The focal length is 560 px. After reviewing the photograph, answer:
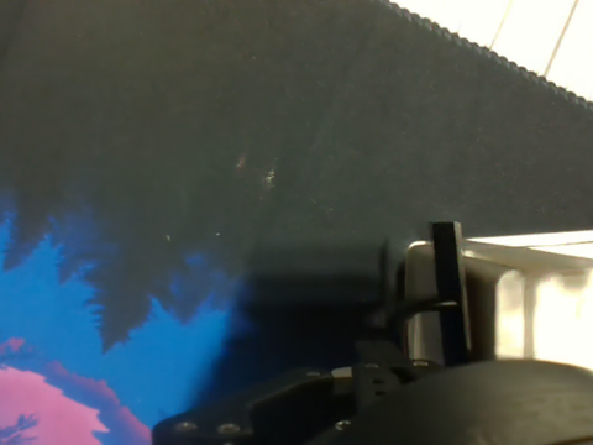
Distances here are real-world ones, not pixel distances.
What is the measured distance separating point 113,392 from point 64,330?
5.6cm

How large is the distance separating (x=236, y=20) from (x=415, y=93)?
0.454 feet

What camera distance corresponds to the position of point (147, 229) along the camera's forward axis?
1.307ft

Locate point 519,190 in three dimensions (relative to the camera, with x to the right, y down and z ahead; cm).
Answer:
(16.2, -2.3, 41.3)

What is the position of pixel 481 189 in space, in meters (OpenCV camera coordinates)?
(0.134, -0.024, 0.411)

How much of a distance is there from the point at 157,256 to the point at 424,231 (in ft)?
0.64

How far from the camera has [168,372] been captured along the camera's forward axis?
1.316 ft

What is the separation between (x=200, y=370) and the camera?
0.40m

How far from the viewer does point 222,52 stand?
1.306 ft

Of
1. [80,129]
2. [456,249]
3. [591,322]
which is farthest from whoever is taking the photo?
[80,129]

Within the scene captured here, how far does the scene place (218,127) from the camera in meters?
0.40

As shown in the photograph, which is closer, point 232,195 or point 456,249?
point 456,249

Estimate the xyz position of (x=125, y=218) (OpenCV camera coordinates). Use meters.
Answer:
(-0.123, -0.003, 0.397)

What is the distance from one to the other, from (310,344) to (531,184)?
0.651 feet

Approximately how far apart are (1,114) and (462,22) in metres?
0.33

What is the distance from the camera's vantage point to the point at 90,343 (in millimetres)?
397

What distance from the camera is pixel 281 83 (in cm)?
40.1

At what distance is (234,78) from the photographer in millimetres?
399

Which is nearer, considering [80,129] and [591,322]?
[591,322]

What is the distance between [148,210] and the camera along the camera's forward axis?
0.40 metres

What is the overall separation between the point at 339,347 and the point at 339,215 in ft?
0.32

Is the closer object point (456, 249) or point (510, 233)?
point (456, 249)

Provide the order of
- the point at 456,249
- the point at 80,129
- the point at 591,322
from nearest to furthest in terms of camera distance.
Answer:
the point at 591,322 → the point at 456,249 → the point at 80,129
